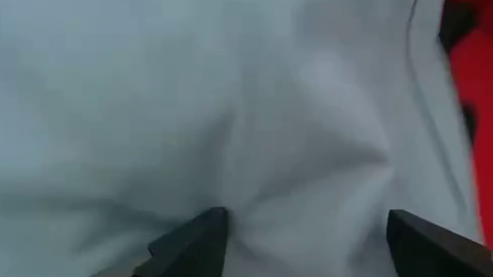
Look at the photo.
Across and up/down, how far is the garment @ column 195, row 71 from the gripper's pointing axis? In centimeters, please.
Aligning the claw with the garment @ column 195, row 71 in the tool frame takes 3.8 cm to the left and 4.7 cm up.

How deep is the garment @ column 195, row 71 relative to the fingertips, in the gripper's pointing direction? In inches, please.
Only counting the approach direction, the garment @ column 195, row 71 is forward of the fingertip plane by 0.6 in.

